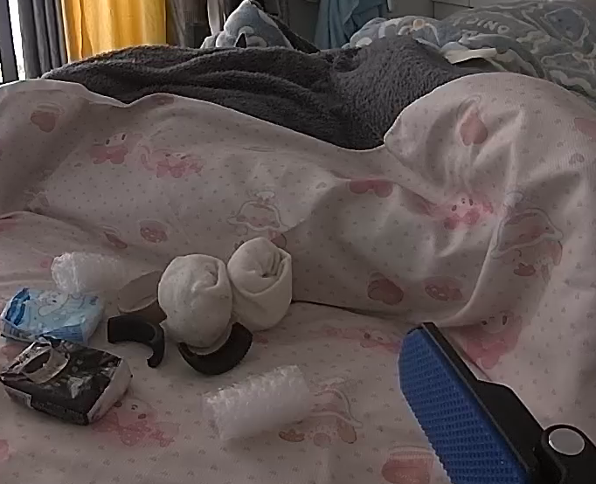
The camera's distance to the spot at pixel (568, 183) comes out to 281 millimeters.
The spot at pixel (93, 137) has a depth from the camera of 557 millimeters.
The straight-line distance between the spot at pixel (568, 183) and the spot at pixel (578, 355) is 95 millimeters.
